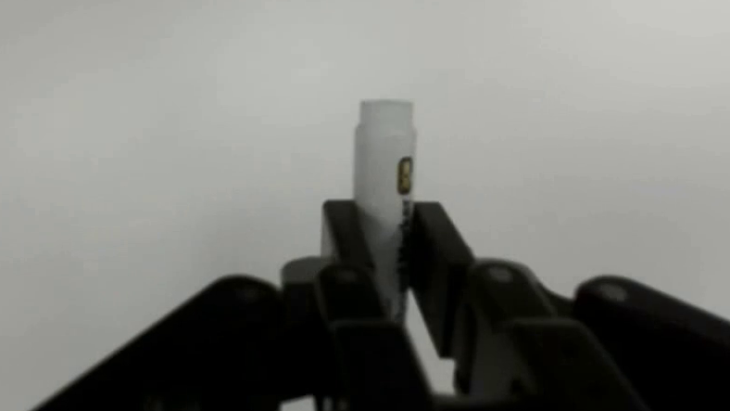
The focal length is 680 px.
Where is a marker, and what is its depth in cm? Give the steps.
Pixel: (386, 135)
Edges: (359, 209), (412, 211)
Span in pixels = sqrt((412 - 359)^2 + (211 - 209)^2) = 53 px
True span ≈ 1.2 cm
Distance = focal length * true span / span in pixels = 680 * 1.2 / 53 = 15.4 cm
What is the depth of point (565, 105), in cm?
34.4
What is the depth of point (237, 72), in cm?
33.1
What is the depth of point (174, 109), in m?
0.330
